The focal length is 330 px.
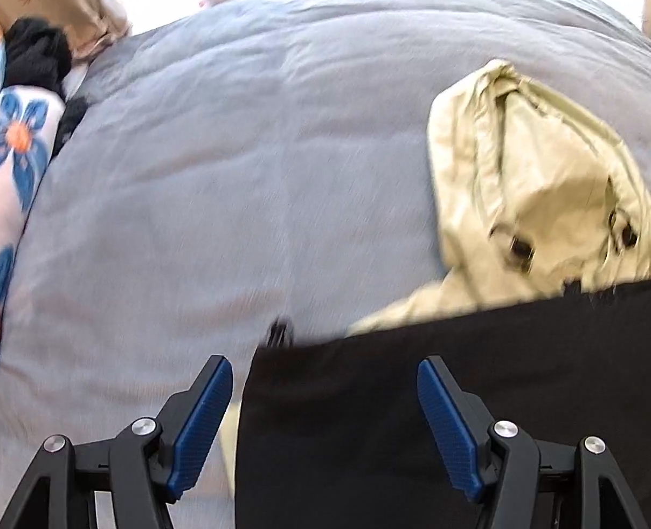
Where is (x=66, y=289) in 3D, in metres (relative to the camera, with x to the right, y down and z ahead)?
(-0.325, 0.028, 0.322)

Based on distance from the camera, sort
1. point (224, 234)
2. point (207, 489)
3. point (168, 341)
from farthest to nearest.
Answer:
1. point (224, 234)
2. point (168, 341)
3. point (207, 489)

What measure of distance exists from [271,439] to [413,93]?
367mm

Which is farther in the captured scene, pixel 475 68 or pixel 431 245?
pixel 475 68

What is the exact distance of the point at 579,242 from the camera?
22.6 cm

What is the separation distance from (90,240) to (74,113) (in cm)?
45.4

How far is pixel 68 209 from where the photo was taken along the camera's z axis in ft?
1.279

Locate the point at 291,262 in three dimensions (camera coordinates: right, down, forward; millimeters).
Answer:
(-28, -2, 278)

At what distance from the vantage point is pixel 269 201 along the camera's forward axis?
31.0 centimetres

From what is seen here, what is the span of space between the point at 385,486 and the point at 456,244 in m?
0.175

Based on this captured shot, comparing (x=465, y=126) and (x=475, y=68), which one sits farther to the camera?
(x=475, y=68)

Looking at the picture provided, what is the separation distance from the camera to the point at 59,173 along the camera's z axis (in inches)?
17.62

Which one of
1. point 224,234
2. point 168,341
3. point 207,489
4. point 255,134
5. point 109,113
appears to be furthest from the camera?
point 109,113

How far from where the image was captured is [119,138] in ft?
1.391

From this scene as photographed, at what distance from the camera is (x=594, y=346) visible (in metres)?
0.177

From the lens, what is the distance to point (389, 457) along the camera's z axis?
0.583 feet

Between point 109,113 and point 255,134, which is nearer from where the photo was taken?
point 255,134

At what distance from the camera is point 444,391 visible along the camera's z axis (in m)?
0.089

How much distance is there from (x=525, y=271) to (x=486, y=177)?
84 millimetres

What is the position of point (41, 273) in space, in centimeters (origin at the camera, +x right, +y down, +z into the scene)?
(-41.1, 0.7, 34.9)

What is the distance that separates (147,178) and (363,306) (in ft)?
1.025

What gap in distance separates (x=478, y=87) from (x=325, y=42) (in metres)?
0.258

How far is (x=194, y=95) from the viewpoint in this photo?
16.58 inches
